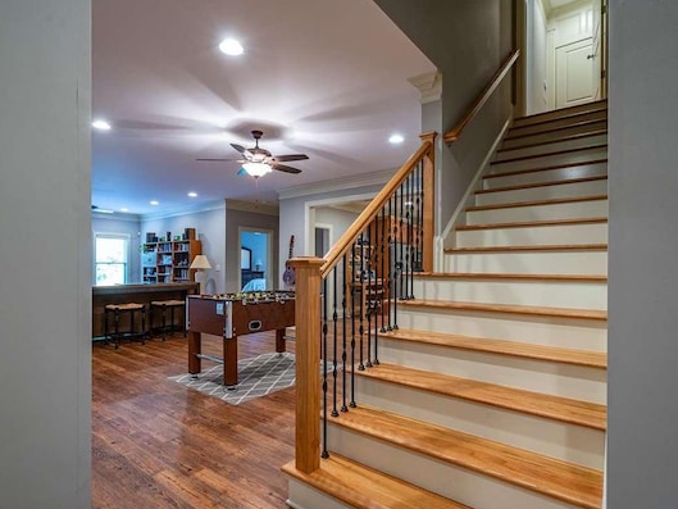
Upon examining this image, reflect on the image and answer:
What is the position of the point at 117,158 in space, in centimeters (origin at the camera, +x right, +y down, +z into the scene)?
(-314, -136, 532)

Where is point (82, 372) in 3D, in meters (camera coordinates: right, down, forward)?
(-0.51, 0.24, 0.75)

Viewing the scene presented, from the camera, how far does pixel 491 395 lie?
189cm

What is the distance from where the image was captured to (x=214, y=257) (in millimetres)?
8897

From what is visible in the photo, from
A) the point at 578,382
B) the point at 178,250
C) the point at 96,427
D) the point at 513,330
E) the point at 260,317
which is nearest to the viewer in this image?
the point at 578,382

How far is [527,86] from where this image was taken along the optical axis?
560cm

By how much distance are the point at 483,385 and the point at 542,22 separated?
6817mm

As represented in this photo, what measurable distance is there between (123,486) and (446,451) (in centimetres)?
181

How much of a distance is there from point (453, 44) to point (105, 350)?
5.80 meters

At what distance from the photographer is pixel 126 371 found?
14.4 feet

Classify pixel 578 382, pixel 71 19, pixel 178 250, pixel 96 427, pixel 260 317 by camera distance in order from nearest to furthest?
pixel 71 19
pixel 578 382
pixel 96 427
pixel 260 317
pixel 178 250

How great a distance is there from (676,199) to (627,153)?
0.49 ft

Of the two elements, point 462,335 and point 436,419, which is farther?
point 462,335

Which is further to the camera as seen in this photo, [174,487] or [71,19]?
[174,487]

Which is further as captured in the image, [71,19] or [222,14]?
[222,14]

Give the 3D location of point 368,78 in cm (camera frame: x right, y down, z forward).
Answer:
(24, -144, 315)

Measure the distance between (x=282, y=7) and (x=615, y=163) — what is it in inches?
81.7

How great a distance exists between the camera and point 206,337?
247 inches

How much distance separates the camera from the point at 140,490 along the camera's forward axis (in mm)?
2087

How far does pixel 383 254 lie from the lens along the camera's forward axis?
9.35 ft

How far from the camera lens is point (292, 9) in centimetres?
229

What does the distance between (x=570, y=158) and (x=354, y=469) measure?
3.31 m

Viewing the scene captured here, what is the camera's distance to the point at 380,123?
4155 millimetres
